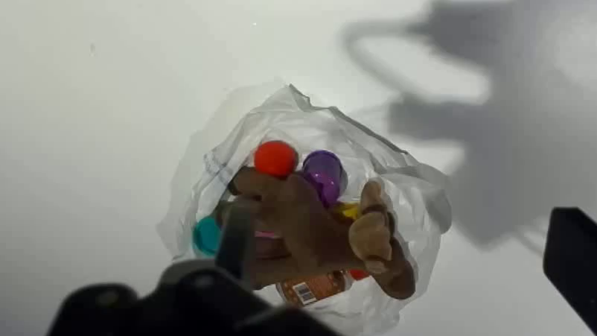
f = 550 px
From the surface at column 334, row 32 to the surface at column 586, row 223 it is 45.2 cm.
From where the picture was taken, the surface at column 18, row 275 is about 77.3 cm away.
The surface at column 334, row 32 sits 56.6 cm from the camera.
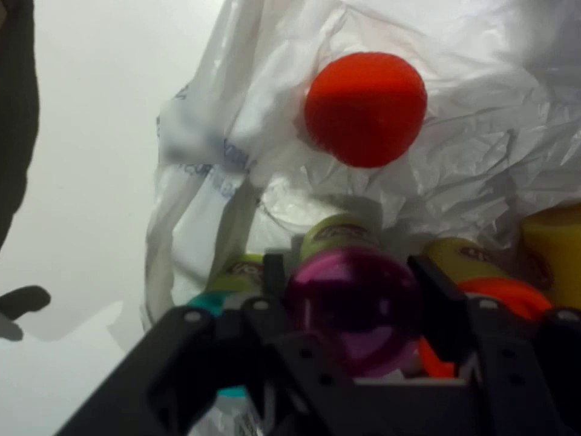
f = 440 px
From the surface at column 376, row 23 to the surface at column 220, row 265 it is 12.1 cm.
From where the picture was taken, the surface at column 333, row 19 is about 16.7 cm away.
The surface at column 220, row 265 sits 20.6 cm from the camera.
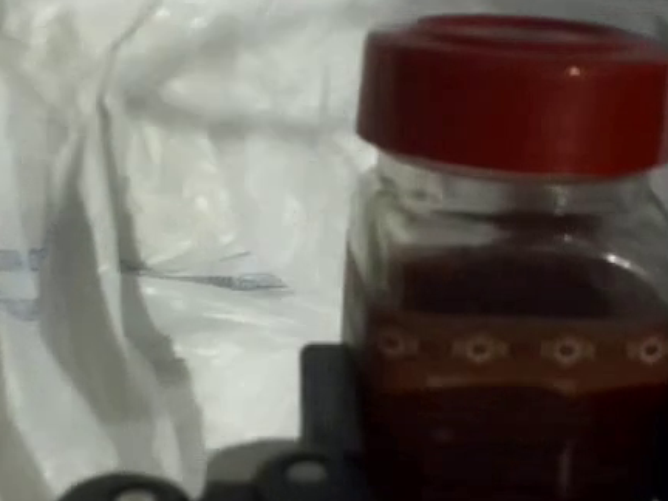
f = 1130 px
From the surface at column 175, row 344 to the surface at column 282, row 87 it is 9.1 cm.
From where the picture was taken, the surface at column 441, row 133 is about 14.6 cm away.
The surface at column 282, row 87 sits 31.2 cm from the camera.
